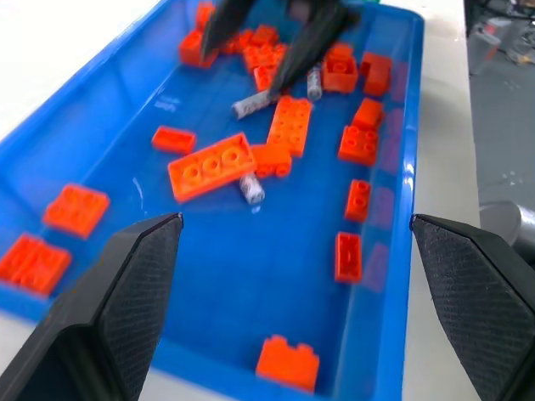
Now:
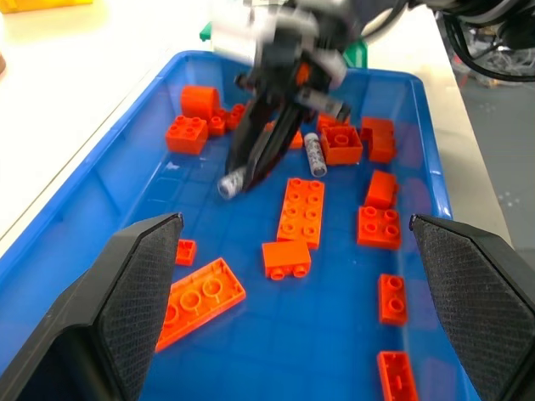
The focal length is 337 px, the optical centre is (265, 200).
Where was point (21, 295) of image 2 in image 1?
[47, 147]
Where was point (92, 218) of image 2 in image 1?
[108, 102]
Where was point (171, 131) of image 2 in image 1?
[184, 42]
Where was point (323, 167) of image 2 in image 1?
[318, 91]
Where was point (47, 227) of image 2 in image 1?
[71, 96]
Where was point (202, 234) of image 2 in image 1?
[202, 130]
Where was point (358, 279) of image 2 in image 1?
[332, 183]
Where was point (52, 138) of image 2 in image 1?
[74, 40]
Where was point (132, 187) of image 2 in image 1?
[144, 85]
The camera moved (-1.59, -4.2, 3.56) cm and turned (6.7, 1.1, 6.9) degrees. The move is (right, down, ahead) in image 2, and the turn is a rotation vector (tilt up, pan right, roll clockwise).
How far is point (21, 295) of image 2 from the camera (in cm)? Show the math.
Same point in image 1: (47, 147)
Lens distortion: small
Without the rotation = (47, 147) rotated by (-6.7, -1.1, -6.9) degrees = (37, 213)
Parallax in y = 213 - 295 = -82 px
Pixels from centre = 213 - 200 = 13 px
Depth = (focal length * move down - pixels from centre * move ahead) / parallax = (337 * (-4.2) - 13 * 3.56) / (-82) = (-1415.4 - 46.28) / (-82) = -1461.68 / (-82) = 17.8 cm
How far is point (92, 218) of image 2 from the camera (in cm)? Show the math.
Same point in image 1: (108, 102)
Lens distortion: small
Without the rotation = (108, 102) rotated by (-6.7, -1.1, -6.9) degrees = (96, 162)
Parallax in y = 162 - 218 = -56 px
Pixels from centre = 162 - 200 = -38 px
Depth = (focal length * move down - pixels from centre * move ahead) / parallax = (337 * (-4.2) - (-38) * 3.56) / (-56) = (-1415.4 - (-135.28)) / (-56) = -1280.12 / (-56) = 22.9 cm
